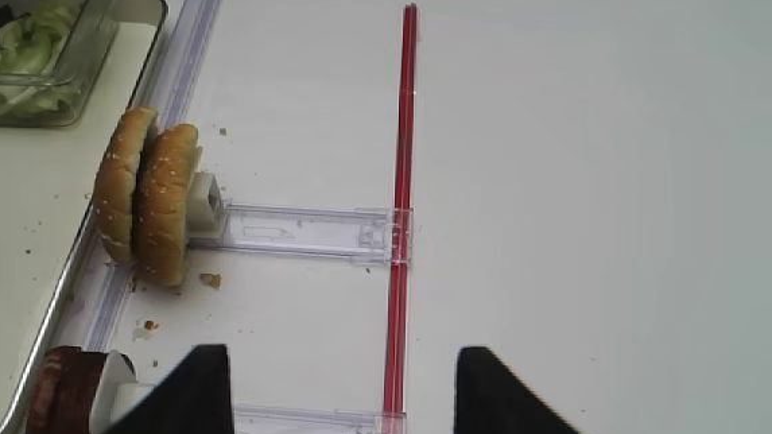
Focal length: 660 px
Q: In 3D, how far are the fingertips from the long cream-white metal-rimmed tray (centimeters)?
A: 33 cm
Q: Point to any golden-brown sesame-seeded bun halves.
A: [150, 204]
